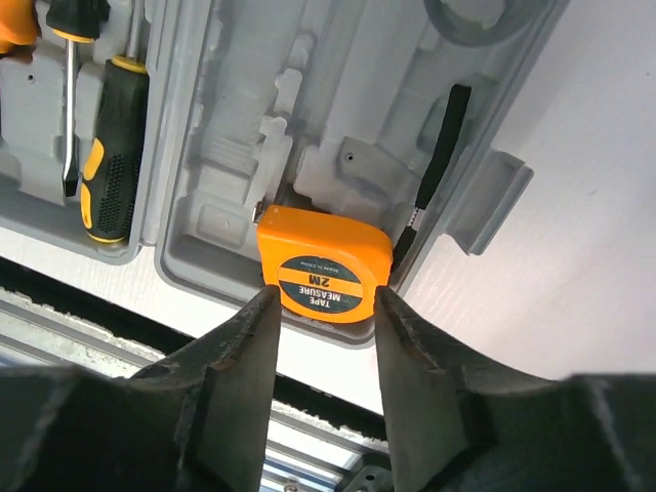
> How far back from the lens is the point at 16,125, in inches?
7.0in
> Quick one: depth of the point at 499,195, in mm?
154mm
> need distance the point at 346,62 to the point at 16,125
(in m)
0.149m
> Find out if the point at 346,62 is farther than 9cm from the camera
Yes
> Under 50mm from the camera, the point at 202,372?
No
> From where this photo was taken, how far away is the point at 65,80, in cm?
16.6cm
